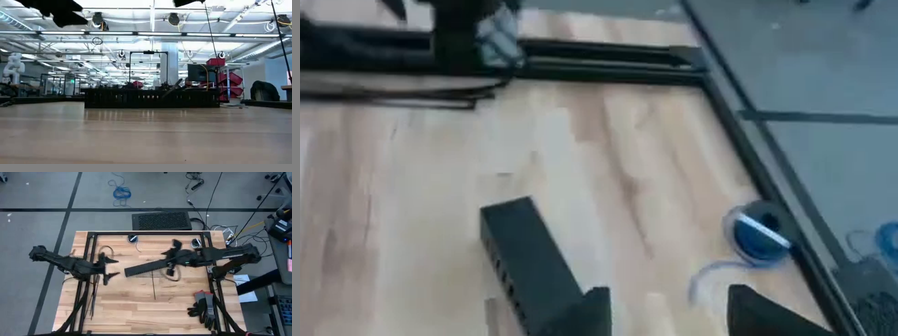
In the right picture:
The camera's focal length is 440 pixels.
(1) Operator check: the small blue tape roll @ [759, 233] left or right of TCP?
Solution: right
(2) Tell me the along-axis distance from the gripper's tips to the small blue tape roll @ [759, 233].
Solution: ~14.8 inches
